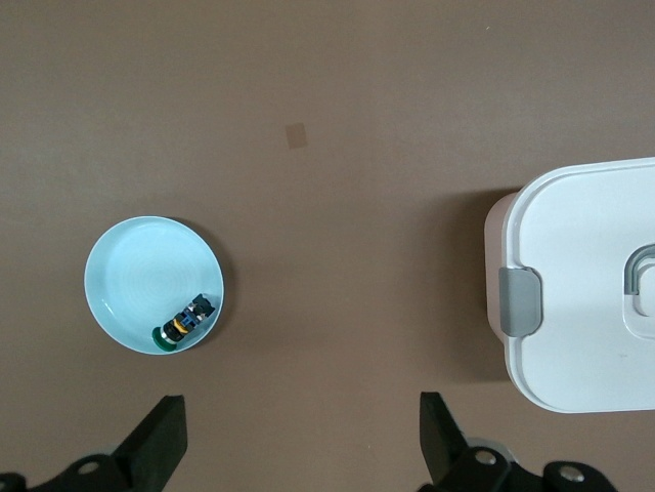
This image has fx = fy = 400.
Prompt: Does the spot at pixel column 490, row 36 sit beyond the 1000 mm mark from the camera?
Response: Nope

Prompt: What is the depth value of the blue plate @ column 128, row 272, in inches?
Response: 21.0 in

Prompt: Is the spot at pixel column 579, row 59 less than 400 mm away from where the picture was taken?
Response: Nope

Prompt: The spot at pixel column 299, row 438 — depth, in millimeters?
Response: 556 mm

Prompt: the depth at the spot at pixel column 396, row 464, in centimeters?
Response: 55.6 cm

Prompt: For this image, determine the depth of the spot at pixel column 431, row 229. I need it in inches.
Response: 20.2 in

